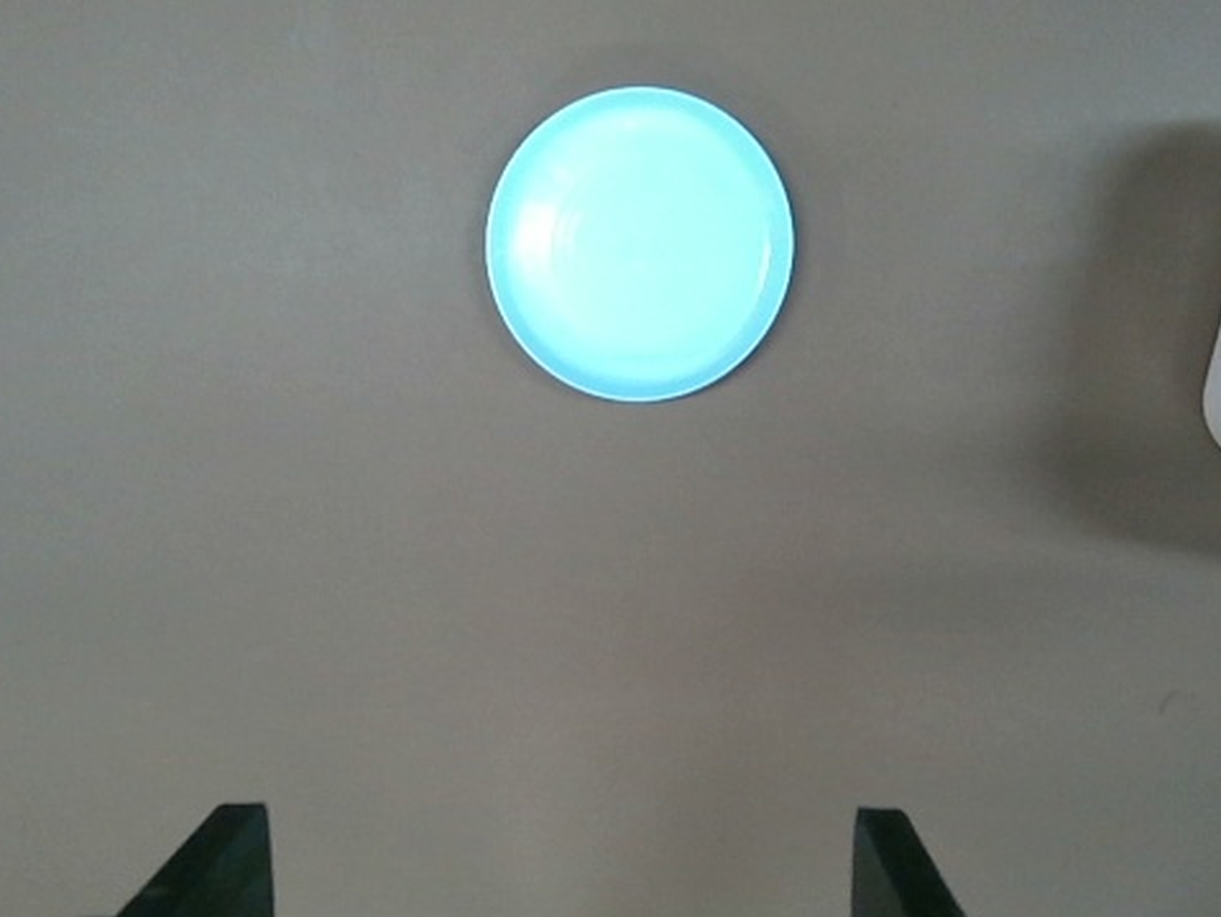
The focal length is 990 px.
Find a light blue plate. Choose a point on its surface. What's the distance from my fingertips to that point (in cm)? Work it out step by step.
Where the fingertips would meet: at (561, 863), depth ≈ 16.4 cm
Light blue plate: at (642, 210), depth ≈ 60.3 cm
Ahead = object depth - fingertip depth = 60.3 - 16.4 = 43.9 cm
Right of the fingertips ≈ 2.2 cm
Down from the fingertips ≈ -23.2 cm
Straight-line distance = sqrt(ahead^2 + right^2 + down^2) = sqrt(43.9^2 + 2.2^2 + (-23.2)^2) = 49.7 cm
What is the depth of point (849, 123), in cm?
59.5
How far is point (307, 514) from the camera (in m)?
0.658
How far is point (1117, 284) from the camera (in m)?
0.603
